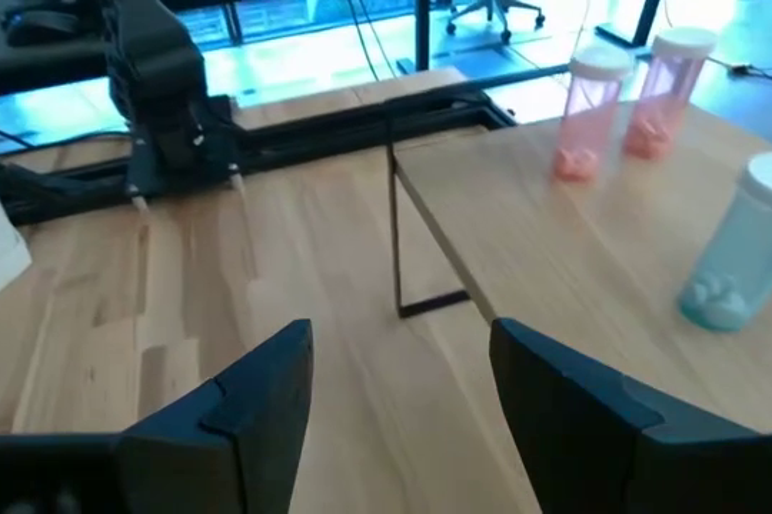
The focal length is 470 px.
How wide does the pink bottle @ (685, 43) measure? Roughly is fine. 2 cm
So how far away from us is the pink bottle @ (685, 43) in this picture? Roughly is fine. 21 cm
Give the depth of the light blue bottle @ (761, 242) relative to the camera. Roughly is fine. 14 cm
